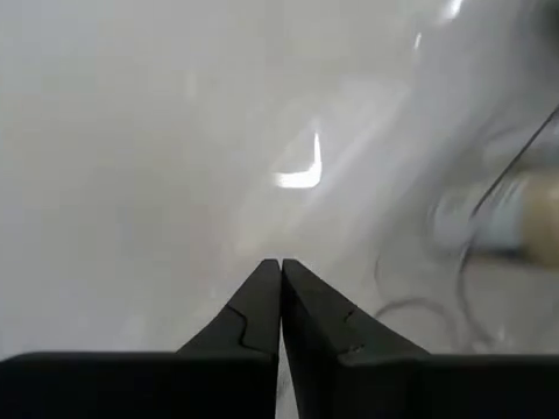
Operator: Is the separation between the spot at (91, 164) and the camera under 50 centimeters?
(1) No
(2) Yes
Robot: (2)
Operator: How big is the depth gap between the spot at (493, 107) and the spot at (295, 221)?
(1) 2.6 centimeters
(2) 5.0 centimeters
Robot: (2)
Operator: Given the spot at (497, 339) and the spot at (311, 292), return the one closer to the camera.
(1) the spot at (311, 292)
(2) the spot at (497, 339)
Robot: (1)
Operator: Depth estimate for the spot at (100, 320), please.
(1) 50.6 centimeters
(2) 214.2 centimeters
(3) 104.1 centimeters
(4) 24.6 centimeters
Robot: (4)
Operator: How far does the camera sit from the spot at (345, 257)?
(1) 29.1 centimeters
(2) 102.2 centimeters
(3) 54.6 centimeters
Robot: (1)
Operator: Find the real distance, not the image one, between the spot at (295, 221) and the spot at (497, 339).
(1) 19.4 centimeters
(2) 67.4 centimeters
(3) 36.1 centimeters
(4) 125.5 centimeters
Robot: (1)
